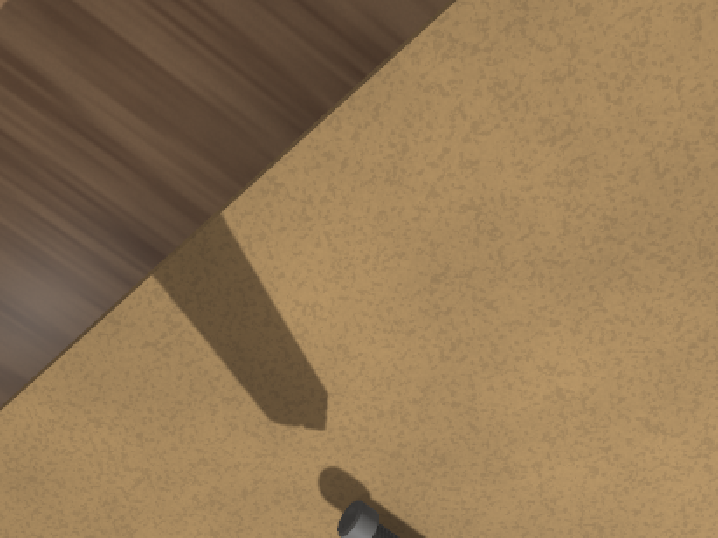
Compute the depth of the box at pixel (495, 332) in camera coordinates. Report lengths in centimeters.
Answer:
12.4 centimetres
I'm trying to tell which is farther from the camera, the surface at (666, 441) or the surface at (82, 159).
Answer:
the surface at (82, 159)
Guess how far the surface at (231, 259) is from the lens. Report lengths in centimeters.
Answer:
12.3 centimetres
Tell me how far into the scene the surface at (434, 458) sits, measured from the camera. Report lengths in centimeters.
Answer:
13.5 centimetres
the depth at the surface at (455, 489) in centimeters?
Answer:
13.7 centimetres
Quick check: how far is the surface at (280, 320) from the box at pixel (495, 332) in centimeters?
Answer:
4.6 centimetres
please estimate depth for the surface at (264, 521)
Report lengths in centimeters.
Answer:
14.3 centimetres
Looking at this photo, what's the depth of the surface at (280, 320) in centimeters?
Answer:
12.6 centimetres
